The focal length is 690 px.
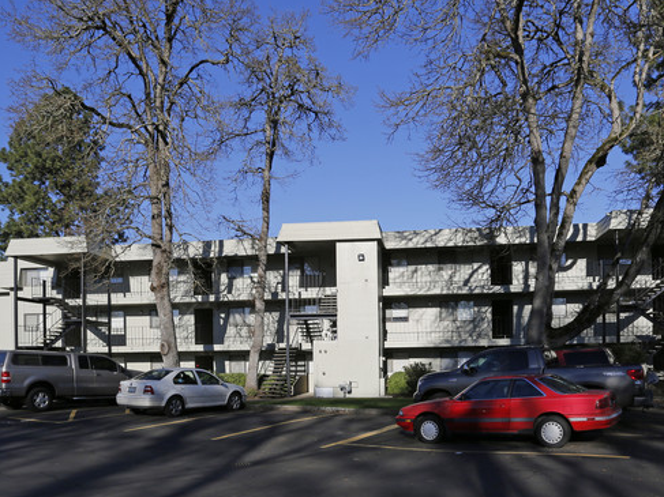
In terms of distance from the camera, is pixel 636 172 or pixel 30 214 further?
pixel 30 214

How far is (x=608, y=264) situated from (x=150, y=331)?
24056 mm

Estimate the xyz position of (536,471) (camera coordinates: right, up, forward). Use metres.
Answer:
(3.12, -3.42, 10.42)

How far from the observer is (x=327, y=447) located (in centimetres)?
1371

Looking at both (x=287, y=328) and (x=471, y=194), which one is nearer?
(x=471, y=194)

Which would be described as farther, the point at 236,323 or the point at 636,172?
the point at 236,323

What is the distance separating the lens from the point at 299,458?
1249cm

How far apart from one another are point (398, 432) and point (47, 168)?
42.6m

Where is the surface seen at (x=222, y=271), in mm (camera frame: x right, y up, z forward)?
(-5771, -1236, 37155)

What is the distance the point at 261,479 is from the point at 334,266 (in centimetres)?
2592

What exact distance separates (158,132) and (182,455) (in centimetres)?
1897

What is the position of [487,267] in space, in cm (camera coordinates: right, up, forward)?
(779, -96, 3440)

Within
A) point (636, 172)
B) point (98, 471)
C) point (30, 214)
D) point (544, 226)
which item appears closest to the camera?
point (98, 471)

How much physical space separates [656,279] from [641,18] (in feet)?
50.8

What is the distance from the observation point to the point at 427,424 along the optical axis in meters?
13.7

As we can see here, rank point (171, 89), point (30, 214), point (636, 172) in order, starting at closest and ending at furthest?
point (636, 172), point (171, 89), point (30, 214)

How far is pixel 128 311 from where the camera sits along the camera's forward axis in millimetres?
38862

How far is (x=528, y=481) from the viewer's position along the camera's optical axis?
32.1 feet

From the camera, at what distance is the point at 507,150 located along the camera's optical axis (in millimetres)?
21593

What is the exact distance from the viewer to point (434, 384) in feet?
55.3

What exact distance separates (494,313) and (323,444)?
22.7 metres

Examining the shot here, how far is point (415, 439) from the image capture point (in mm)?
14347

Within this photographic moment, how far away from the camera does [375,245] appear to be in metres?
31.9
